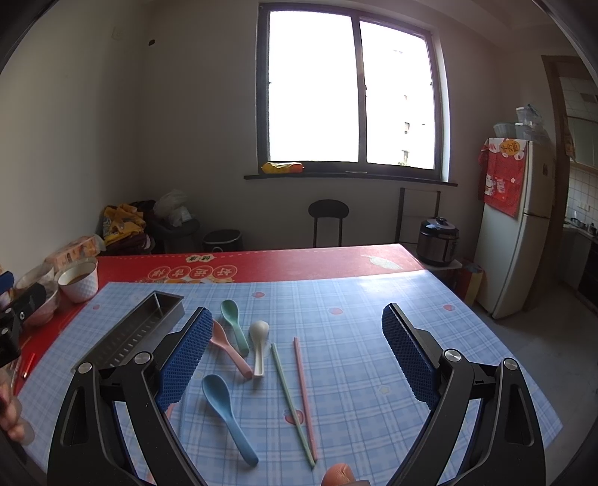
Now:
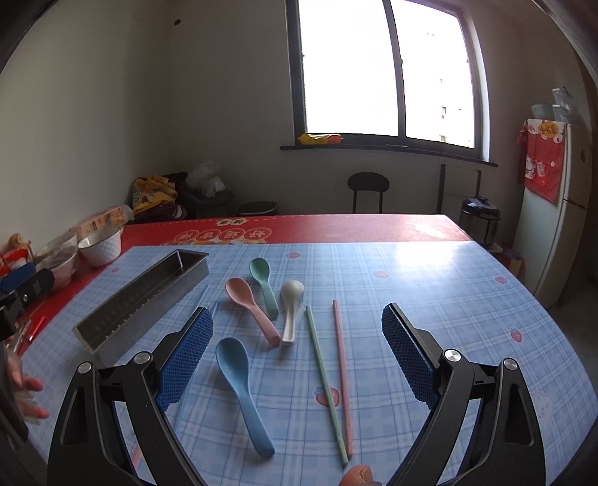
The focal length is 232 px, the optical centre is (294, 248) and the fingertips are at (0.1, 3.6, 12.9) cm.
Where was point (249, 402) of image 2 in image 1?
[234, 424]
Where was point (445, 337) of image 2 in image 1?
[391, 365]
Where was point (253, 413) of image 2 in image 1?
[238, 432]
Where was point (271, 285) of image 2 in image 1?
[241, 326]
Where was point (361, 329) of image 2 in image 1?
[319, 361]
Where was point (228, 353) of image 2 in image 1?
[211, 387]
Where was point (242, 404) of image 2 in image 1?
[229, 426]
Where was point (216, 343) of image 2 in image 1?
[200, 378]
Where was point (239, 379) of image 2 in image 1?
[223, 407]
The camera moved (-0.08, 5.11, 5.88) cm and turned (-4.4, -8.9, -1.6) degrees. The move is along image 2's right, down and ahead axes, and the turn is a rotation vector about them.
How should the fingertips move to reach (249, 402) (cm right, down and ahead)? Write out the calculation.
Same point in image 1: (234, 424)
Lens distortion: too large to triangulate
Depth: about 17.9 cm
Right of the camera: about -4.3 cm
Down from the camera: about 14.4 cm
From the fingertips = (right, down, depth) - fingertips = (-4.3, 14.4, 17.9) - (0.1, 3.6, 12.9) = (-4.4, 10.8, 5.0) cm
Between the fingers? no
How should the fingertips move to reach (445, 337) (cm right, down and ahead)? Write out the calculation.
Same point in image 1: (391, 365)
Lens distortion: too large to triangulate
Depth: about 24.3 cm
Right of the camera: about 20.0 cm
Down from the camera: about 11.8 cm
From the fingertips = (right, down, depth) - fingertips = (20.0, 11.8, 24.3) - (0.1, 3.6, 12.9) = (19.9, 8.2, 11.4) cm
Between the fingers? no
